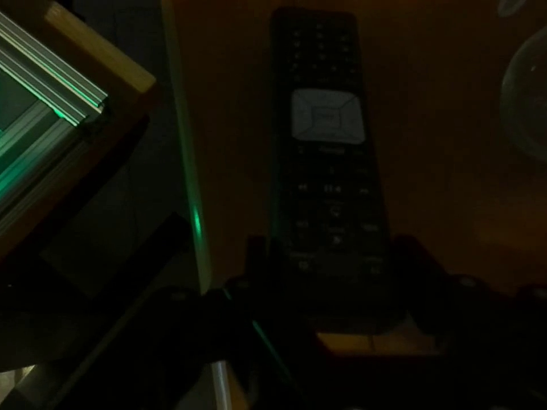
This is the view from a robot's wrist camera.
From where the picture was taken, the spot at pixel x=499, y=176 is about 26 centimetres away.
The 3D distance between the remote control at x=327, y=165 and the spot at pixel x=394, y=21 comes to 17 centimetres.
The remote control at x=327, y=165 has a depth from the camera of 17 centimetres.
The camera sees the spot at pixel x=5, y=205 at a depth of 29 centimetres.
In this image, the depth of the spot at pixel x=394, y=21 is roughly 29 centimetres.
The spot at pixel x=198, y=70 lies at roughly 26 centimetres from the camera.
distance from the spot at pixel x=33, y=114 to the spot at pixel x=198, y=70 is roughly 14 centimetres
